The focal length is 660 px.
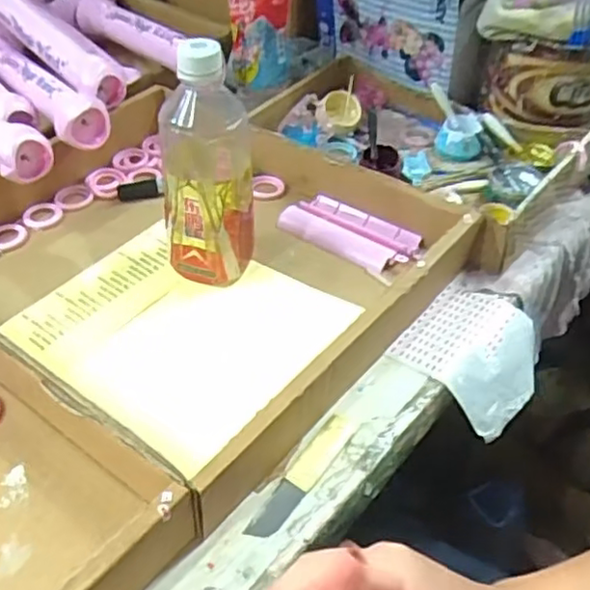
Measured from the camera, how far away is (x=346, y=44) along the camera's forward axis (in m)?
0.793

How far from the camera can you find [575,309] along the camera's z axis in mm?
738

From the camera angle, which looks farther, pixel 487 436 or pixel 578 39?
pixel 578 39

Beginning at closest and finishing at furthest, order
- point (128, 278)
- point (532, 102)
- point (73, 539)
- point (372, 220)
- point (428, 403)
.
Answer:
point (73, 539), point (428, 403), point (128, 278), point (372, 220), point (532, 102)

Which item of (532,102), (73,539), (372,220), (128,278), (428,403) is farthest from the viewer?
(532,102)

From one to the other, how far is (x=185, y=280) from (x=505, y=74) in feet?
1.296

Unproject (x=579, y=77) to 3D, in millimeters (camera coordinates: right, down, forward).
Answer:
(268, -203, 677)

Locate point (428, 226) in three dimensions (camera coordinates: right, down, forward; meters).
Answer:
(0.115, -0.059, 0.599)

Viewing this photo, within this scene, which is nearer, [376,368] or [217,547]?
[217,547]

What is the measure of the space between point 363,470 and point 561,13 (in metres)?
0.479

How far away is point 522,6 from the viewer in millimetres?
675

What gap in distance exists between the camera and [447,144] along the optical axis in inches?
28.32

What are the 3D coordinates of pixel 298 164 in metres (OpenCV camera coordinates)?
(0.002, -0.125, 0.661)

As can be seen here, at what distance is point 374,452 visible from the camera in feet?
1.485

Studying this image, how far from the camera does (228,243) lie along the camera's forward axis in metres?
0.528

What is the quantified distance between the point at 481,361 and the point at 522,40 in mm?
343

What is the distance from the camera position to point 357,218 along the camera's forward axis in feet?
2.055

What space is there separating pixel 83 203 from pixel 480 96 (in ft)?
1.416

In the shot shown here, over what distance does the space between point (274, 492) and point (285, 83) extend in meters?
0.485

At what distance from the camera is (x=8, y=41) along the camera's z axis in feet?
2.332

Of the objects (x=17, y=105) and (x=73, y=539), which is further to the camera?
(x=17, y=105)

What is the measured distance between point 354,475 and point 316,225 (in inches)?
10.13

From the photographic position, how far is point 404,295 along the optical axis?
0.494 m
